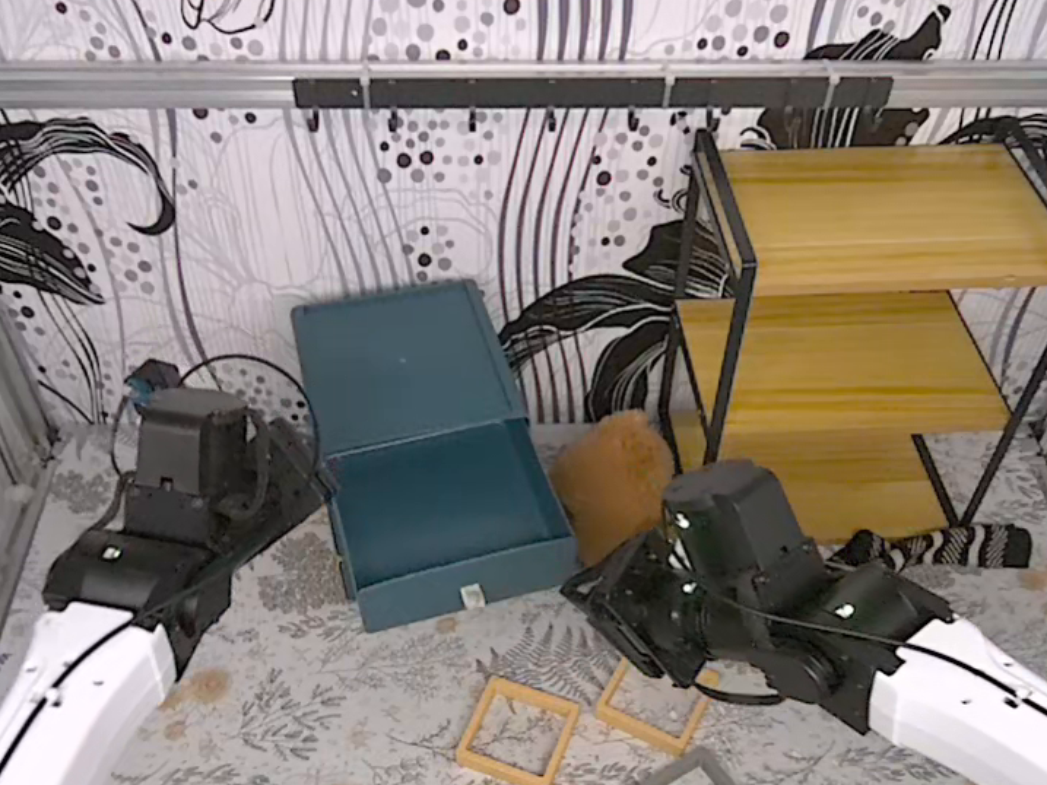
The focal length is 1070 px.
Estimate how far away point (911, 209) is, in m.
1.01
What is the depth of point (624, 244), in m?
1.10
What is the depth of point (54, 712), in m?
0.50
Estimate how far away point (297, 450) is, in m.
0.73
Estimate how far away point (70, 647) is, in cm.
52.5
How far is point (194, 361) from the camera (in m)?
1.20
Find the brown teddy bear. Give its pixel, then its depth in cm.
(627, 448), 103.7 cm
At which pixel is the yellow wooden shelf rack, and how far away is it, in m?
(989, 222), 0.992 m
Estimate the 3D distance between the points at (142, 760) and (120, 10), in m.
0.66
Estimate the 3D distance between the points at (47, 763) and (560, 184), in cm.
76.7
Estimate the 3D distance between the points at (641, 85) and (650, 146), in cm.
9.5
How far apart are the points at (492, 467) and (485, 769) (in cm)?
27.6
